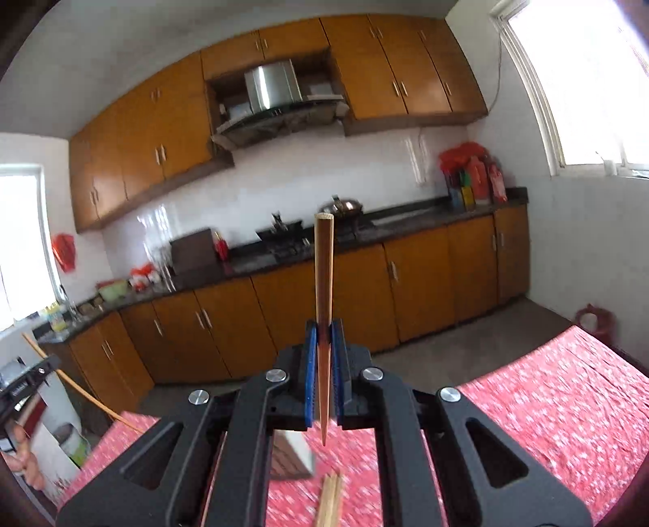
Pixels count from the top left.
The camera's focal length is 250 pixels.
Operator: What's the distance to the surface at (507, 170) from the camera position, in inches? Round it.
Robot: 56
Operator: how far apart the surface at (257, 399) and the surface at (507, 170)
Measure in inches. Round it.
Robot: 83
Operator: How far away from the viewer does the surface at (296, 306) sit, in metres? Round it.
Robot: 1.40
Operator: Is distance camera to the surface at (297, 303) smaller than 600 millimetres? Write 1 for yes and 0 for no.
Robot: 0
